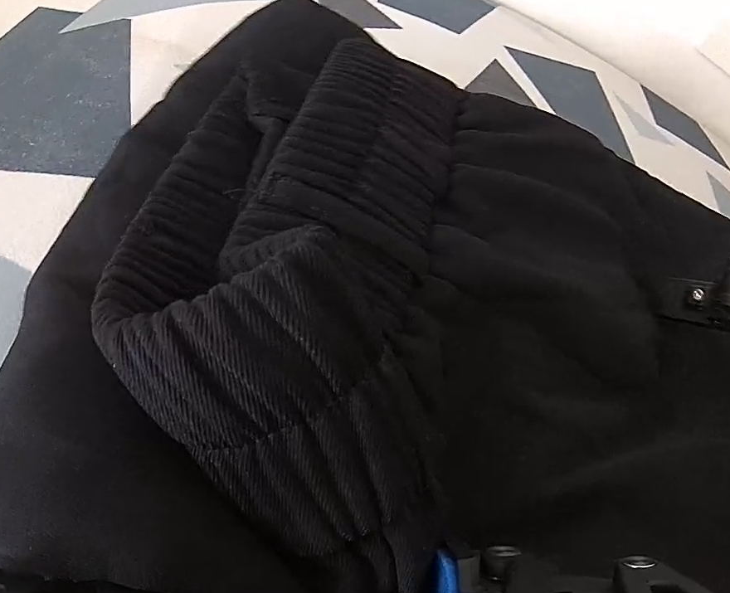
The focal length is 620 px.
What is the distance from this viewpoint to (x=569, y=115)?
0.433 metres

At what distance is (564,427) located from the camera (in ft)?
0.601

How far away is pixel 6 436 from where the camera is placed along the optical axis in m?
0.104

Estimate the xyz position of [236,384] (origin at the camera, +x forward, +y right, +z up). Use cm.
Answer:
(11.5, -2.4, -1.6)

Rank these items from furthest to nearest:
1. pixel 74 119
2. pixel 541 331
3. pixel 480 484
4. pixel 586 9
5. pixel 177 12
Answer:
pixel 586 9
pixel 177 12
pixel 74 119
pixel 541 331
pixel 480 484

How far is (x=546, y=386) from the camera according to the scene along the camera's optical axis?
0.188 meters

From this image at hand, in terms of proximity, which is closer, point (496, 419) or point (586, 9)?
point (496, 419)

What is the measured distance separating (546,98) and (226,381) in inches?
15.45

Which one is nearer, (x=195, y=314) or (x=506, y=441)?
(x=195, y=314)

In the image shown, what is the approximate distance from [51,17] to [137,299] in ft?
0.839

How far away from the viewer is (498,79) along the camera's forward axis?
1.369 ft

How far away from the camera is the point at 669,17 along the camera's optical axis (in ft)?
1.722

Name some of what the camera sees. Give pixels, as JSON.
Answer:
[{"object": "ribbed elastic waistband", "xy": [324, 166]}]

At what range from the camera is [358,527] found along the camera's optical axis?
11.9 cm

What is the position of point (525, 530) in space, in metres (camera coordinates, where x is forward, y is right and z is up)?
(0.162, 0.046, -0.064)

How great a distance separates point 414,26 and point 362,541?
0.383 m

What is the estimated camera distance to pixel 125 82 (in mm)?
273

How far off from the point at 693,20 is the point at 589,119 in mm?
231
